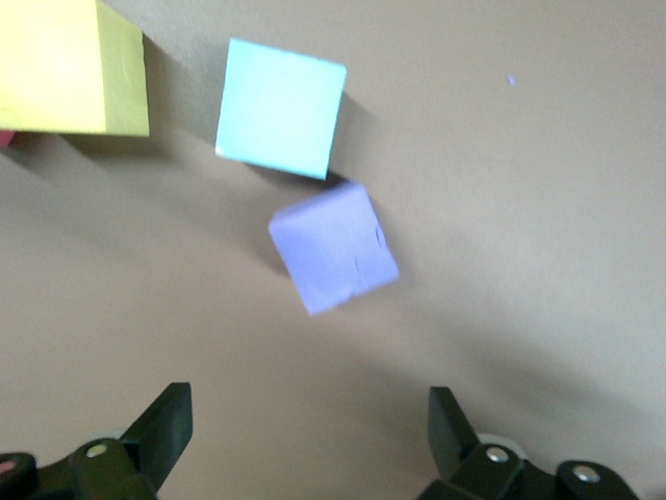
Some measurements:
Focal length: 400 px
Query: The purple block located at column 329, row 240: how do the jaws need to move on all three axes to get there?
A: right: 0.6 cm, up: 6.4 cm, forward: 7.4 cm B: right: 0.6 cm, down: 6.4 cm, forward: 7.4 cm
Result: A
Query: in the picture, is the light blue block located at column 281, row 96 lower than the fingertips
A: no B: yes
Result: A
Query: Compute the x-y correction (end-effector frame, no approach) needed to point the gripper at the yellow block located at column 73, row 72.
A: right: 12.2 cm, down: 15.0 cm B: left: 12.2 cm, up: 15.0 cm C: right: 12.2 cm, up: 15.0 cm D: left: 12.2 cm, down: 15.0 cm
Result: B
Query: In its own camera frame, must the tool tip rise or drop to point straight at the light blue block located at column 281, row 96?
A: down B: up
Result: B
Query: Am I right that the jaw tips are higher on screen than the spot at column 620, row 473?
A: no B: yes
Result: B
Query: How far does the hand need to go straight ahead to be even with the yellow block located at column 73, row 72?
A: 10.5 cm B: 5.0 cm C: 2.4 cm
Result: B
